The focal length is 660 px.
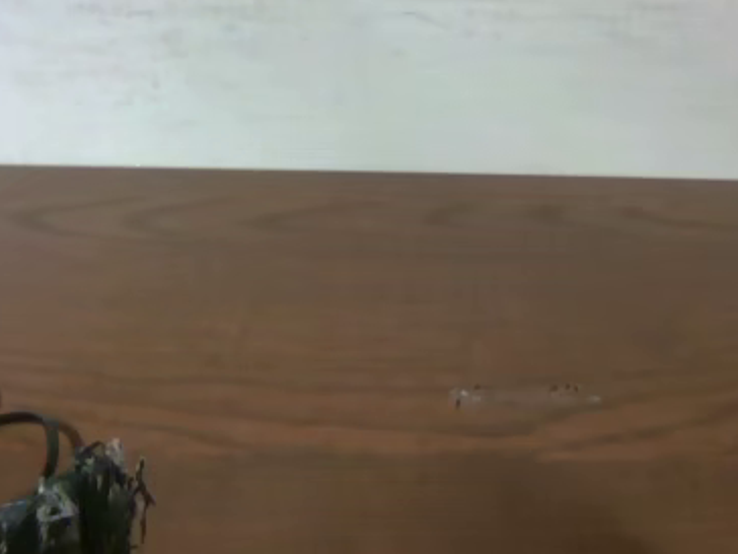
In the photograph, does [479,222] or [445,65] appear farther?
[445,65]

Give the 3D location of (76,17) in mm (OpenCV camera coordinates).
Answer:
(-239, -214, 567)

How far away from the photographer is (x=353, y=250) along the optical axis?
0.481 metres

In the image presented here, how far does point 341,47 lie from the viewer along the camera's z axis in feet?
1.812

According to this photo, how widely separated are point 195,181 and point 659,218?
39.9cm

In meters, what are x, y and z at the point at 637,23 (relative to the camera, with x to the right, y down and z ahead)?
(0.219, -0.207, 0.511)

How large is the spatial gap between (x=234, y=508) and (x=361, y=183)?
0.350 m

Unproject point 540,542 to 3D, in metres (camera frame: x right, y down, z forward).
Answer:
(0.070, 0.109, 0.263)

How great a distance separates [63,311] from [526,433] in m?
0.295

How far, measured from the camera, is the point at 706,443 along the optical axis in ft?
0.986

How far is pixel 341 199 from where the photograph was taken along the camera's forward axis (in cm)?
55.8

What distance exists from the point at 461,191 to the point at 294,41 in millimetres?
186

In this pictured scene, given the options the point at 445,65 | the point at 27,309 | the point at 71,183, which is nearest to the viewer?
the point at 27,309

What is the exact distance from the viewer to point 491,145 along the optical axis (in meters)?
0.578

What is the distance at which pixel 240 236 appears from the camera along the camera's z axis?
1.666ft

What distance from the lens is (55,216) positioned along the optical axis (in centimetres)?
55.2

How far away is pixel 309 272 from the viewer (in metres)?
0.459

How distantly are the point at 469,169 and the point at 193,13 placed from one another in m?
0.264

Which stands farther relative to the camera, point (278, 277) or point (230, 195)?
point (230, 195)

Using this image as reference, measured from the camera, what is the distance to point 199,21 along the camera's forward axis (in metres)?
0.555

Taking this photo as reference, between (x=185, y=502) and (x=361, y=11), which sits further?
(x=361, y=11)

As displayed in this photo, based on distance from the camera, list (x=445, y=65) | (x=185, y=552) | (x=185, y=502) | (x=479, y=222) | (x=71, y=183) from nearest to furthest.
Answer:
1. (x=185, y=552)
2. (x=185, y=502)
3. (x=479, y=222)
4. (x=445, y=65)
5. (x=71, y=183)

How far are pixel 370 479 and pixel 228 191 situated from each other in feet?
1.132
